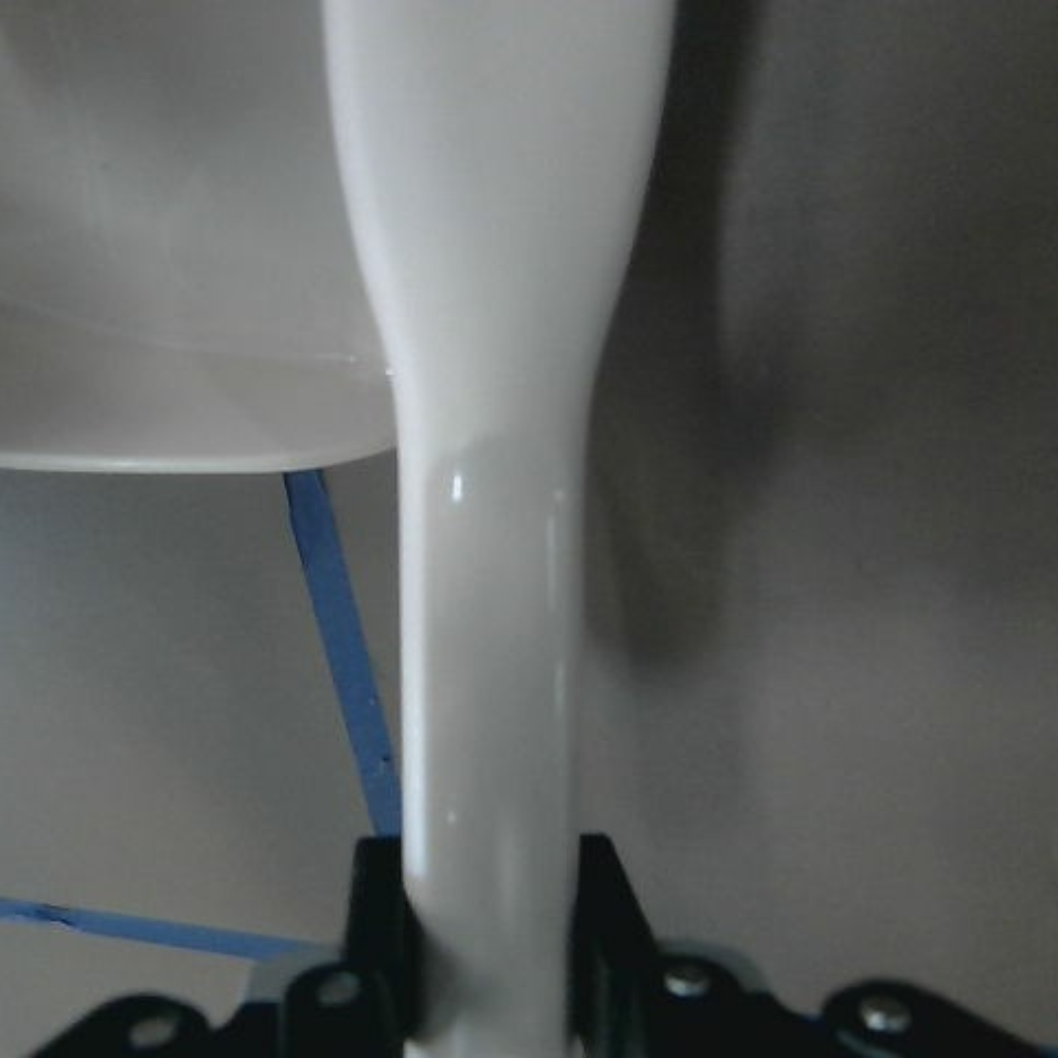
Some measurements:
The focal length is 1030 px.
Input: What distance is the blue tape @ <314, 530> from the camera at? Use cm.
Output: approx. 20.9 centimeters
